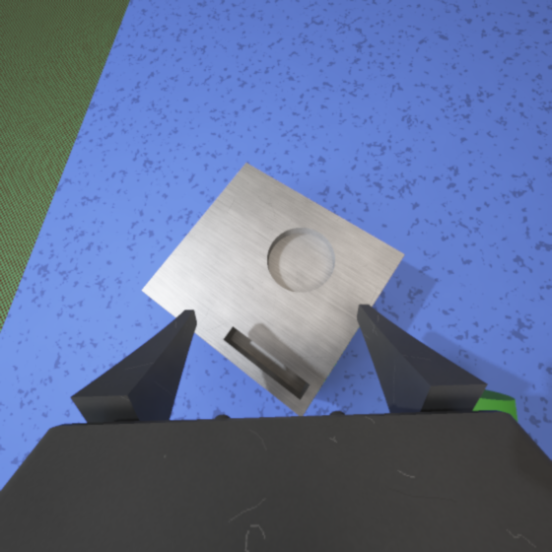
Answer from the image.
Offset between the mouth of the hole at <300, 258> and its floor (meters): 0.011
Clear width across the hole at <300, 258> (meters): 0.051
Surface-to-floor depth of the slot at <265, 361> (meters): 0.020
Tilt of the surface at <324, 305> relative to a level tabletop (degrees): 0
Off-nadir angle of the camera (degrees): 14
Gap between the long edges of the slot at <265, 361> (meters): 0.012
